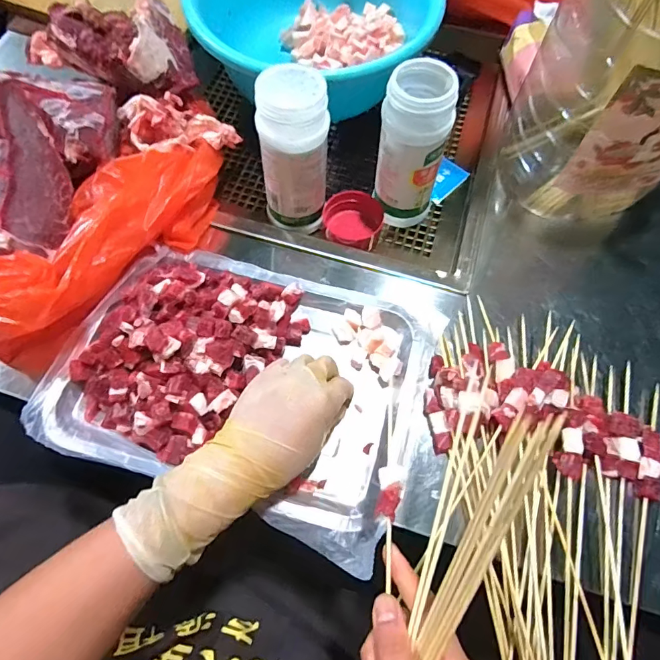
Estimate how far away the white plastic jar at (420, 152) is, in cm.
43.0
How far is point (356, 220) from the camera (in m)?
0.46
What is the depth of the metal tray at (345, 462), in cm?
38.2
